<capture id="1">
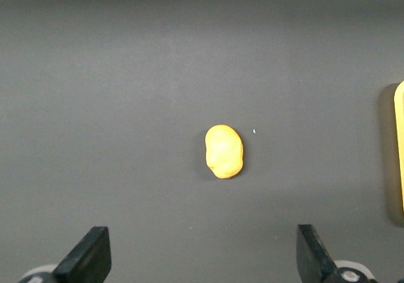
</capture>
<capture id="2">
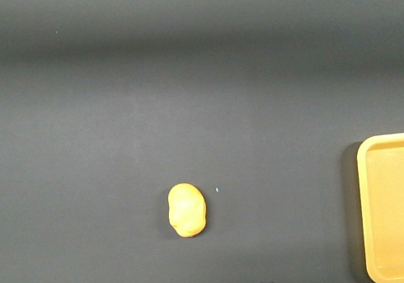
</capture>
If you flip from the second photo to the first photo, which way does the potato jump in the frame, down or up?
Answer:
Up.
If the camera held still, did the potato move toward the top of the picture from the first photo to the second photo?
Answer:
No.
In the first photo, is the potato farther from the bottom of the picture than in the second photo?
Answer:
Yes.
